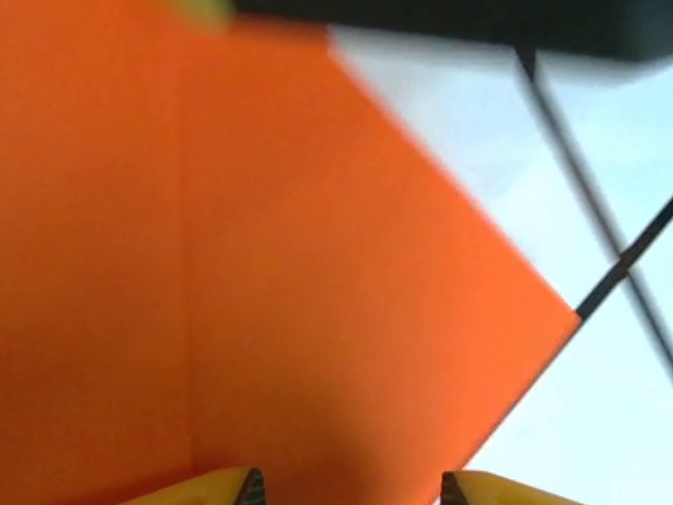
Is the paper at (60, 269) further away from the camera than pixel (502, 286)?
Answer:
no
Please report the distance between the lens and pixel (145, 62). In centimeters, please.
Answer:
approx. 8.8 cm
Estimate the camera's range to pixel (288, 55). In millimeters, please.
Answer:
approx. 98 mm
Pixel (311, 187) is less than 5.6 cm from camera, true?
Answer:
no
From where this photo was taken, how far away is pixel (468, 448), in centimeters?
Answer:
approx. 11.8 cm
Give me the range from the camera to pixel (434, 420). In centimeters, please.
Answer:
approx. 11.4 cm
